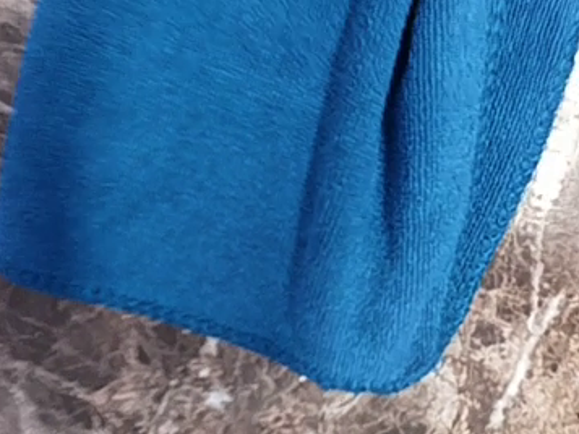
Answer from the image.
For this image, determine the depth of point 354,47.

12.1 centimetres.

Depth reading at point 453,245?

13.2 centimetres.

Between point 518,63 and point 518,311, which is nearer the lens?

Point 518,63.

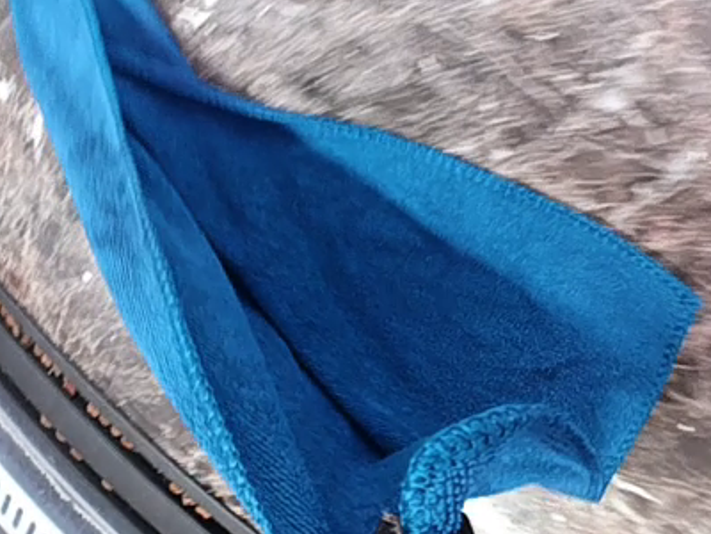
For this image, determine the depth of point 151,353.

26.7 centimetres.

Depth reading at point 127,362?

28.2 centimetres.

